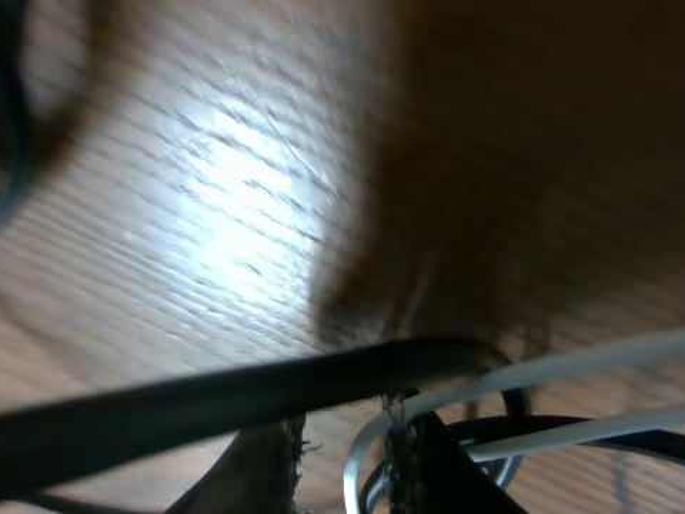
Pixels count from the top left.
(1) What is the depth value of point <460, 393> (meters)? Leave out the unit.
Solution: 0.106
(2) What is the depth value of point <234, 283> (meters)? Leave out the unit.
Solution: 0.100
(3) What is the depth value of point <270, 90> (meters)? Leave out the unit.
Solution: 0.078
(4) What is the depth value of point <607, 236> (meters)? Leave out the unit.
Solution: 0.084
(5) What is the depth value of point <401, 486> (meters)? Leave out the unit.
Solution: 0.078
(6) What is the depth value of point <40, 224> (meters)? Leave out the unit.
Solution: 0.098
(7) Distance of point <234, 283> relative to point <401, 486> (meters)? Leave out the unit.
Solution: 0.052
